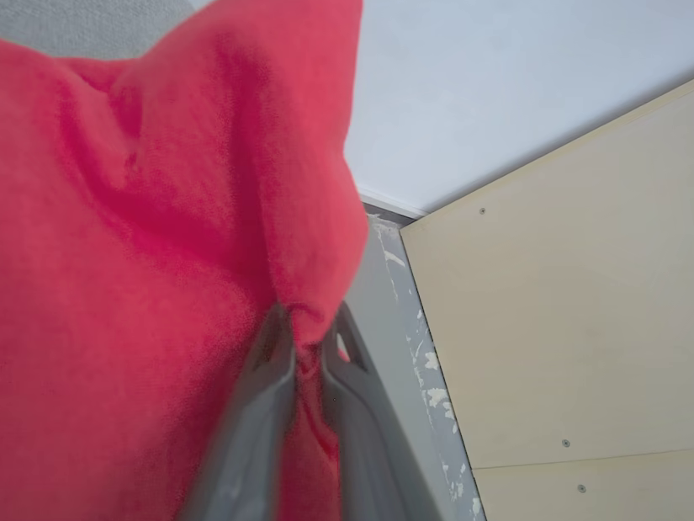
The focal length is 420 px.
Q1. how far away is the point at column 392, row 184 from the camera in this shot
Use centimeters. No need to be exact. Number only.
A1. 78

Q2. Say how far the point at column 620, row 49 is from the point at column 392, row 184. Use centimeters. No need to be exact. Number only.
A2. 37

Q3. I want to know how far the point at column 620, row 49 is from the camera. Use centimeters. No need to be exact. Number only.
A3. 58

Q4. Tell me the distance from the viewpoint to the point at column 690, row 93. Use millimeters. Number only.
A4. 569

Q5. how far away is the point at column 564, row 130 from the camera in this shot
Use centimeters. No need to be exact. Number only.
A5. 71

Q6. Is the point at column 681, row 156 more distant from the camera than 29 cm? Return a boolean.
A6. true

